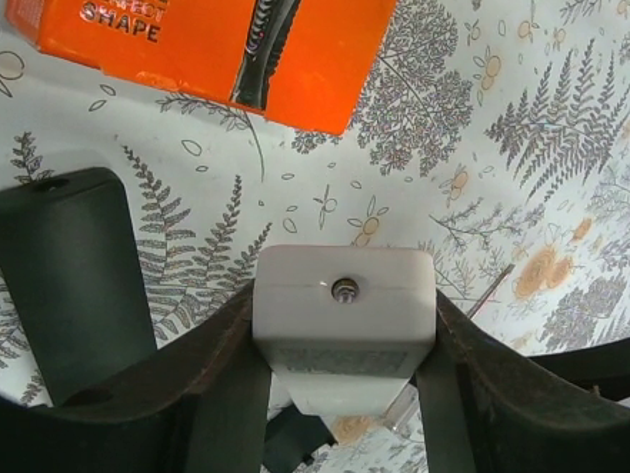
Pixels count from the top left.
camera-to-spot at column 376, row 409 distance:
17.5 cm.
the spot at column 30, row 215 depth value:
15.5 cm.
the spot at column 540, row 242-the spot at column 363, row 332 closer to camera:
The spot at column 363, row 332.
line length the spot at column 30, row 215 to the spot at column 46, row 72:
3.9 cm.
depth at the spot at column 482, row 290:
36.4 cm.
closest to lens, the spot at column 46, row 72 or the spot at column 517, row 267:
The spot at column 46, row 72.
